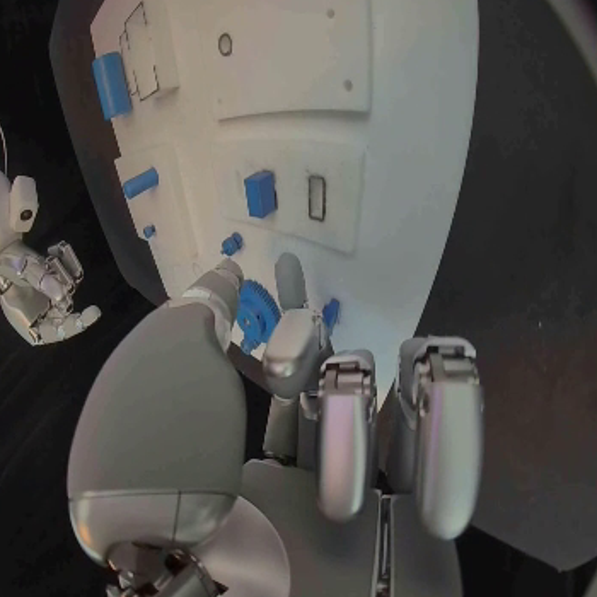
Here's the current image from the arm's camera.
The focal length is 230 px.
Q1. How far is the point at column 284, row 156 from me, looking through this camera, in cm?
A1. 14.8 cm

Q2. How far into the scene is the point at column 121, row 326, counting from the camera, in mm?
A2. 901 mm

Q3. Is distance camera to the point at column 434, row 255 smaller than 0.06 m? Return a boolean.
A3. false

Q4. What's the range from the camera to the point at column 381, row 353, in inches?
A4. 7.5 in

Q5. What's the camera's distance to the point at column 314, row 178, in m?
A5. 0.146 m

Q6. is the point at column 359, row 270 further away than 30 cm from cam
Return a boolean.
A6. false

